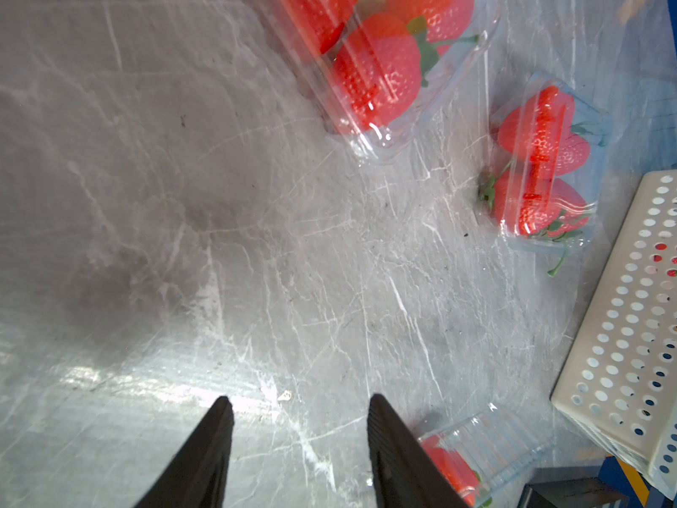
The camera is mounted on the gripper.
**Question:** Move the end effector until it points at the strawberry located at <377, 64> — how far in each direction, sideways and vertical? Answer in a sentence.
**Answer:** That's 2.8 cm to the right and 9.8 cm up.

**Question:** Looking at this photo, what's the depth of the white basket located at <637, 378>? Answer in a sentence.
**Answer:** It's about 29.5 cm away.

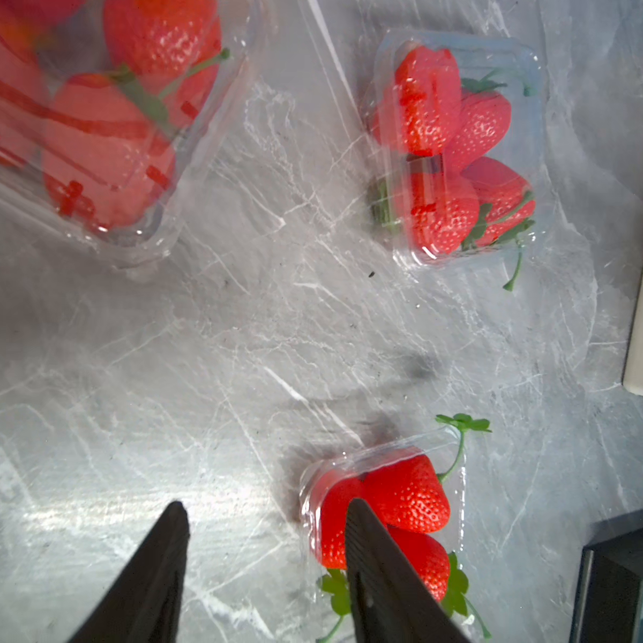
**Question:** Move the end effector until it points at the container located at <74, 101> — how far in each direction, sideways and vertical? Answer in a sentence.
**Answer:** That's 5.5 cm to the left and 9.3 cm up.

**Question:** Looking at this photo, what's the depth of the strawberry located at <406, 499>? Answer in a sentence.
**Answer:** It's about 18.9 cm away.

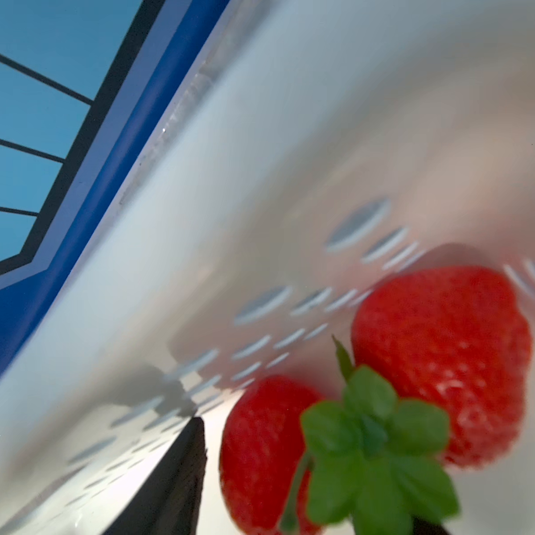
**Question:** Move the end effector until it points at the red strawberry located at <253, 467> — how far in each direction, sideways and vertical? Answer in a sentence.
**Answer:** That's 0.7 cm to the left and 0.1 cm down.

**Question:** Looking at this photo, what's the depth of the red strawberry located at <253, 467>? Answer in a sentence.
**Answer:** It's about 8.7 cm away.

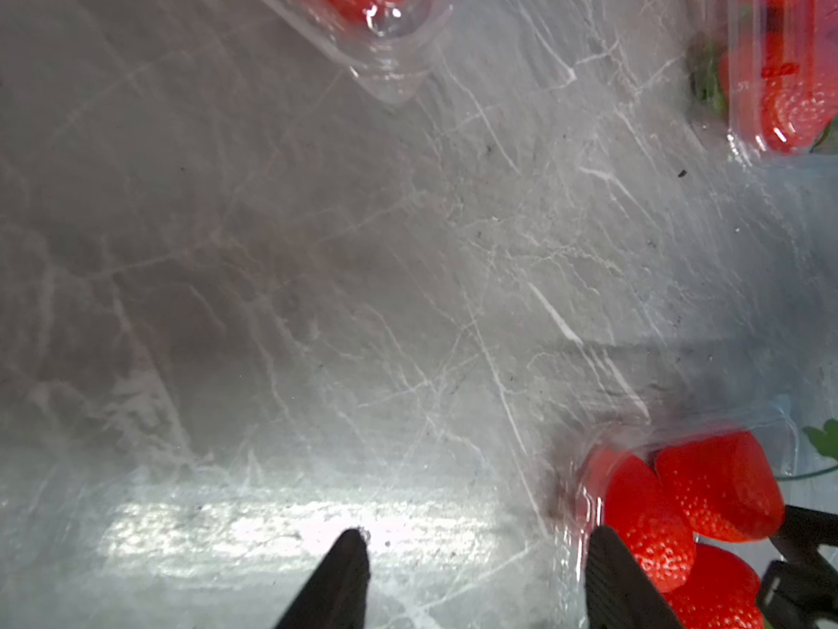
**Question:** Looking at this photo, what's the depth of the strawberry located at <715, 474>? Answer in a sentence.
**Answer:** It's about 17.4 cm away.

